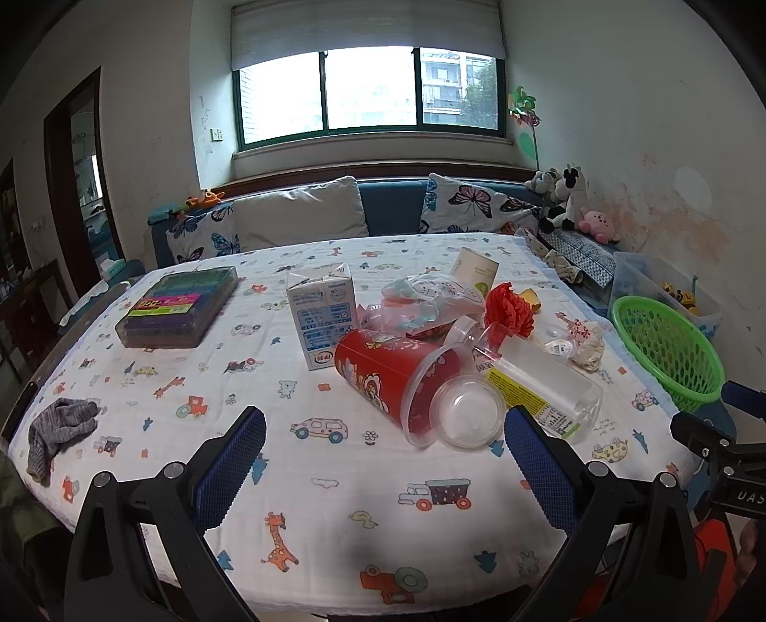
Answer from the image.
Is the width of the milk carton at pixel (x=323, y=316) too great for fingers that open to 10 centimetres? True or false?
False.

i want the red cup at pixel (x=383, y=369) where the milk carton at pixel (x=323, y=316) is. how far left/right, up/down and forward/back in camera terms?
Left: 5.9 centimetres, up: 4.3 centimetres, forward: 5.6 centimetres.

